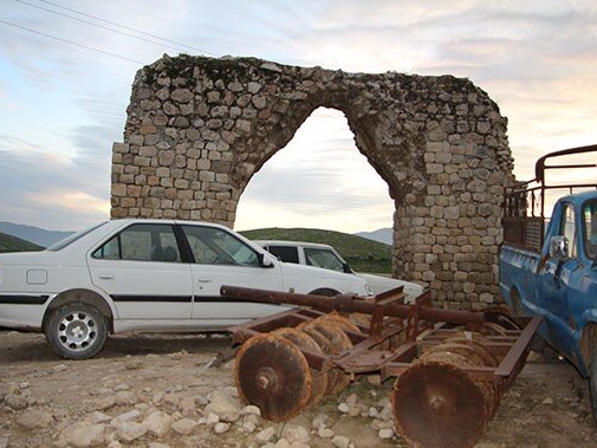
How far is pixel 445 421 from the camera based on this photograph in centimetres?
374

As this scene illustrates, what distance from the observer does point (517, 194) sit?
9.75m

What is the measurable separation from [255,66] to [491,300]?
23.0 ft

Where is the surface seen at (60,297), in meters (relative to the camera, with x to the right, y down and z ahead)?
(-2.51, 0.77, 6.00)

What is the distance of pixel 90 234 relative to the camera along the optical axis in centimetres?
632

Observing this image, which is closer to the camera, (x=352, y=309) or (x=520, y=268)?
(x=352, y=309)

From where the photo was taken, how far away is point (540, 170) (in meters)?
6.35

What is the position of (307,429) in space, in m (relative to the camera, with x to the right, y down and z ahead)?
(0.07, 1.51, 4.22)

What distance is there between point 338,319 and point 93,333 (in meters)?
2.67

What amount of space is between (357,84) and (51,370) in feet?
29.2

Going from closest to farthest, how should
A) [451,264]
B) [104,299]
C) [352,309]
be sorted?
[352,309], [104,299], [451,264]

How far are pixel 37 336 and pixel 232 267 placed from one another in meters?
3.31

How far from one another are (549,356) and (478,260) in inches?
230

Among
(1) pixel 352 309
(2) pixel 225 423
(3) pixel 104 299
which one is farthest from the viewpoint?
(3) pixel 104 299

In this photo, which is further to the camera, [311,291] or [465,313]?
[311,291]

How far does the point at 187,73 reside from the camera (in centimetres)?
1165

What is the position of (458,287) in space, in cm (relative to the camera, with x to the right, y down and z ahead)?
(340, 136, 1237)

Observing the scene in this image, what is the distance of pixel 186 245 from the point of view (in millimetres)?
6690

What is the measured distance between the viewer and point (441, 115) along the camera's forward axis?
12.6 m

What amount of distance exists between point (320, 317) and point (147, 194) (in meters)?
7.02

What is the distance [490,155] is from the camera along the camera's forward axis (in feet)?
41.3

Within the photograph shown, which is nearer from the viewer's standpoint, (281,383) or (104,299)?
(281,383)

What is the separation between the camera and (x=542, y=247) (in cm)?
617
